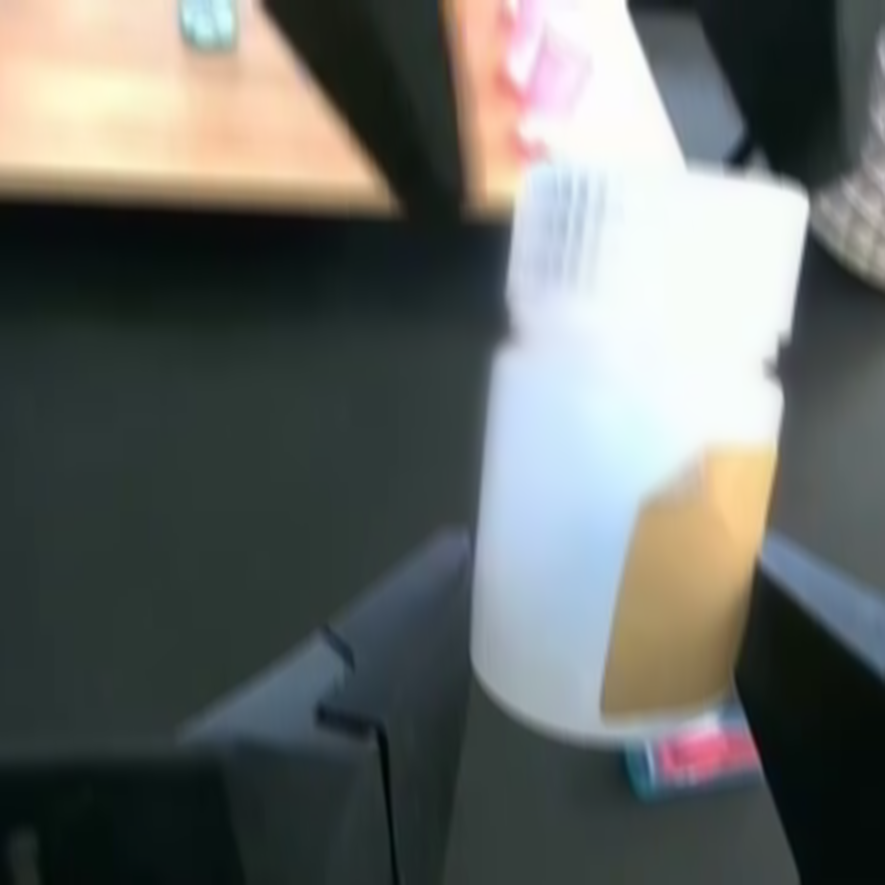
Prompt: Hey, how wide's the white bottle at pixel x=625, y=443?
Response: 3.2 cm

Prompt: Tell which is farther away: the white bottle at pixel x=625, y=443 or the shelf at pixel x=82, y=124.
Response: the shelf

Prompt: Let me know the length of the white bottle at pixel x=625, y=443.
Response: 6.0 cm

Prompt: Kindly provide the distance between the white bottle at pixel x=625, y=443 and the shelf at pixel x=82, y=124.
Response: 30.4 cm

